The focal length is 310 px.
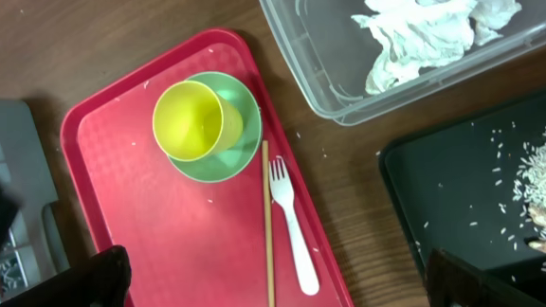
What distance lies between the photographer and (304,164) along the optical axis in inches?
14.05

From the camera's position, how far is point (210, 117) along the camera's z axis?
361 mm

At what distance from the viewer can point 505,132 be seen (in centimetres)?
30.1

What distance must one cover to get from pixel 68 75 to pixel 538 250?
0.61 m

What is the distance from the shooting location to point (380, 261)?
33.7 cm

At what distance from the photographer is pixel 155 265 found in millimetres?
410

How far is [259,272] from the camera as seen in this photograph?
0.37 m

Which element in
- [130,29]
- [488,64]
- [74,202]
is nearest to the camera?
[488,64]

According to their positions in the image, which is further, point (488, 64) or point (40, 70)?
point (40, 70)

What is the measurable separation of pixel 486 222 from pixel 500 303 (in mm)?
299

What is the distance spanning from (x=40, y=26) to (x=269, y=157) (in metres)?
0.41

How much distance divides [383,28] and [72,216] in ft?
1.57

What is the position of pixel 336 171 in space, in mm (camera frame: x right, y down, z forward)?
(72, 20, 347)

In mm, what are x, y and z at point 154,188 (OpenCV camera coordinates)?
(-155, 45, 407)

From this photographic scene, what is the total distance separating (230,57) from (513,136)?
12.42 inches

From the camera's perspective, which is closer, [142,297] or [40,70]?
[142,297]

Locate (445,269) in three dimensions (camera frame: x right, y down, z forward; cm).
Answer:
(4.7, 3.2, 8.4)

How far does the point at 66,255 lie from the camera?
0.45 metres

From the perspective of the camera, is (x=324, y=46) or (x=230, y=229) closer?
(x=324, y=46)

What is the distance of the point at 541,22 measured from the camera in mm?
286

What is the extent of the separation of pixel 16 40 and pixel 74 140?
19.5cm

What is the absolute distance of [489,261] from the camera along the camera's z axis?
0.31m

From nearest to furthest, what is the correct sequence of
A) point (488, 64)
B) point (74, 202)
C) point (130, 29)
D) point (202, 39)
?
point (488, 64), point (202, 39), point (130, 29), point (74, 202)
